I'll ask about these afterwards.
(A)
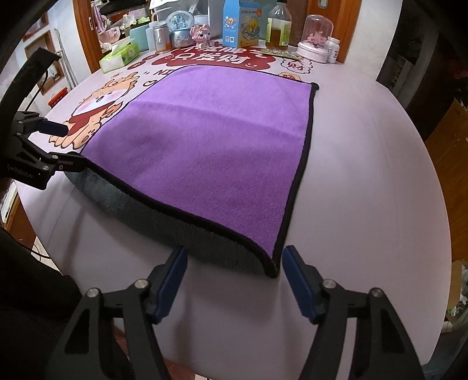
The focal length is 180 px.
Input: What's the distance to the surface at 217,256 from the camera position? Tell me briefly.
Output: About 13.3 centimeters from the camera.
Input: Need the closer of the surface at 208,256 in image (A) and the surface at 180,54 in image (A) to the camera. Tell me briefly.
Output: Looks like the surface at 208,256 in image (A).
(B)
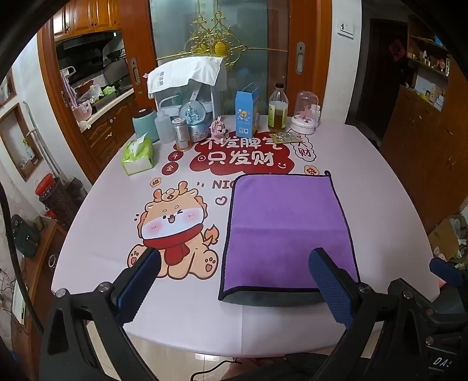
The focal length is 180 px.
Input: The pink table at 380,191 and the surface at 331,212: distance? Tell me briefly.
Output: About 25.0 centimeters apart.
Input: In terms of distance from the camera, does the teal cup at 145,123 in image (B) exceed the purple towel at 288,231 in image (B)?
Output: yes
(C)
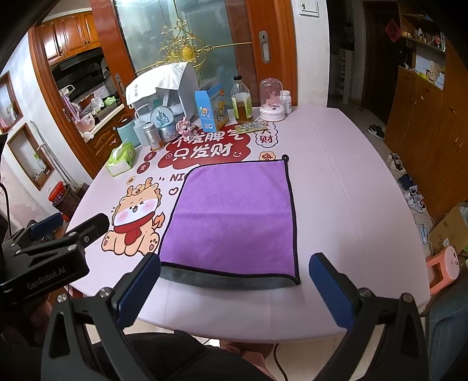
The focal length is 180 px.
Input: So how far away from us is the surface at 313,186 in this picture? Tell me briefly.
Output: 42.2 centimeters from the camera.
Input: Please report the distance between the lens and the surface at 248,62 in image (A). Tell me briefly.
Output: Estimated at 32.9 centimeters.
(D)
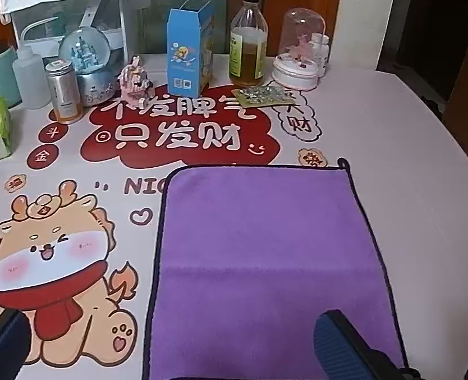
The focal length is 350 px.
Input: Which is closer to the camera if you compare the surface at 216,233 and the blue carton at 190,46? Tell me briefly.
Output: Looks like the surface at 216,233.
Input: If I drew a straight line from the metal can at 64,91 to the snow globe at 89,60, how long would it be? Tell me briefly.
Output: Approximately 8.7 centimeters.
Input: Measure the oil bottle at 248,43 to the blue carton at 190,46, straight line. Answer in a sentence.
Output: The distance is about 12.2 centimeters.
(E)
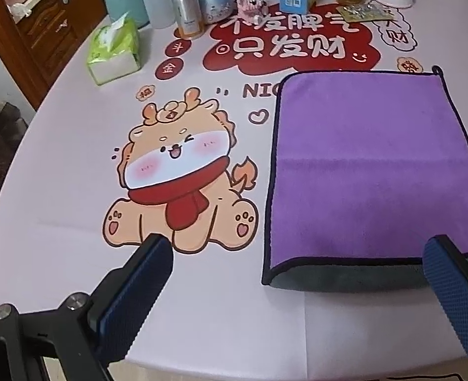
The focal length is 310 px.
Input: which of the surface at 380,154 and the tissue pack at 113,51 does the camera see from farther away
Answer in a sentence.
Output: The tissue pack at 113,51 sits farther back.
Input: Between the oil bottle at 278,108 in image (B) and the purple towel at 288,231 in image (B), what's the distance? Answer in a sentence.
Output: They're about 45.5 centimeters apart.
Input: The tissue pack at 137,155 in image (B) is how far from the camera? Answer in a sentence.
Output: The tissue pack at 137,155 in image (B) sits about 51.2 centimeters away.
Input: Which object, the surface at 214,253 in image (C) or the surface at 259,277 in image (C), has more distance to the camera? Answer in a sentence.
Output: The surface at 214,253 in image (C) is the farther one.
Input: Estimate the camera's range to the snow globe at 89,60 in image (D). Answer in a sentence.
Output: Its depth is about 57.1 centimeters.
